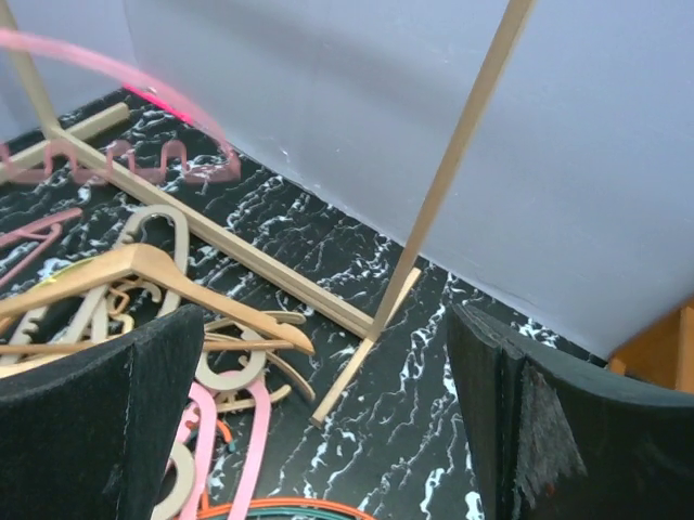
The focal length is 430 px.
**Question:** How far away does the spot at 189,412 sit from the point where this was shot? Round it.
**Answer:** 44 centimetres.

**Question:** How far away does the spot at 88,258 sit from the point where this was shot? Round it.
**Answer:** 56 centimetres.

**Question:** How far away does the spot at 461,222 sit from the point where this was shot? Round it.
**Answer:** 62 centimetres.

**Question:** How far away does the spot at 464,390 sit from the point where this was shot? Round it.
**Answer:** 13 centimetres.

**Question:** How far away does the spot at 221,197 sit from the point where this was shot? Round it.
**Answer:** 69 centimetres.

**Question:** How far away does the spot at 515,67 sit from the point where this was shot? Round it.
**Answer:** 47 centimetres.

